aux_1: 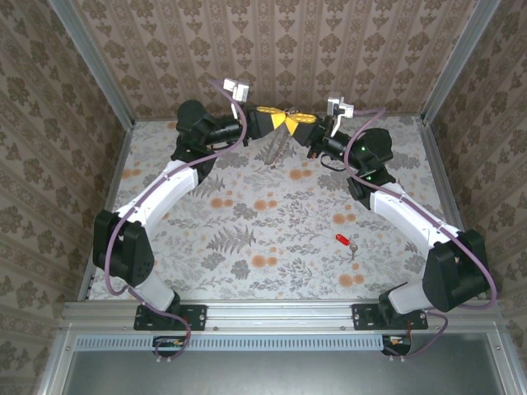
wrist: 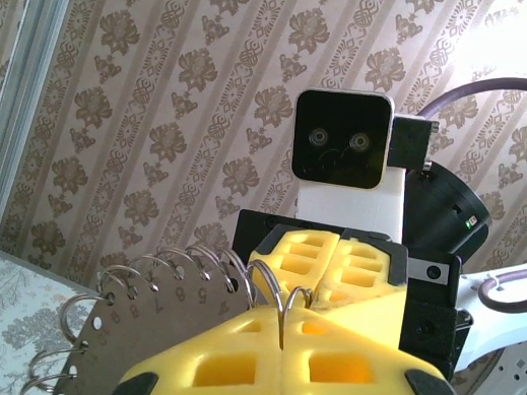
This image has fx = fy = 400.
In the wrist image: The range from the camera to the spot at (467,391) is 31.8 inches.
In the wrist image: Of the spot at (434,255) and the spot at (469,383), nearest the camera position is the spot at (434,255).
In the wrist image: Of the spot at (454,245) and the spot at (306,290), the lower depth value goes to the spot at (306,290).
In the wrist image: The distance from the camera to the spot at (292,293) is 4.1 inches.
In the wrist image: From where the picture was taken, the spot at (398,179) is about 6.9 inches away.
